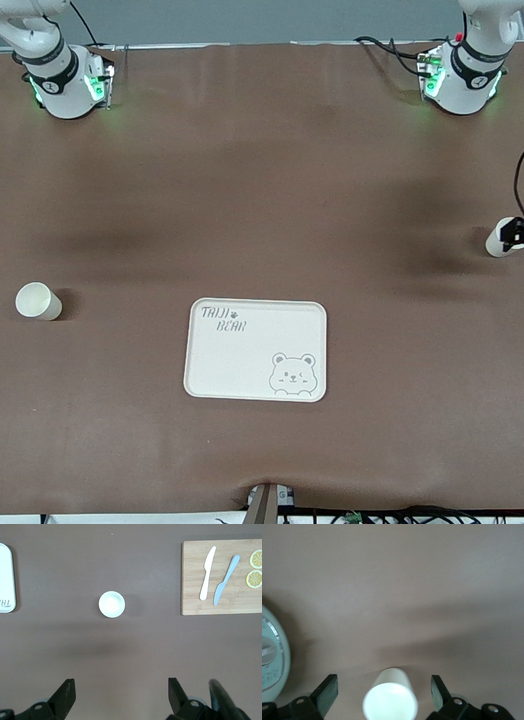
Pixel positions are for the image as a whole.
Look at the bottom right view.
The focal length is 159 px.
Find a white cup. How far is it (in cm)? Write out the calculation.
Position in the image: (390, 694)
Edge pixels: (366, 693), (413, 693)
Size in pixels = 413 − 366 = 47 px
Physical size ≈ 6.9 cm
Depth = focal length × physical size / size in pixels = 159 × 6.9 / 47 = 23.3 cm
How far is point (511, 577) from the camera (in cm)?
28.2
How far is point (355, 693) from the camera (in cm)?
32.1
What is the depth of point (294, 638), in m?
0.312
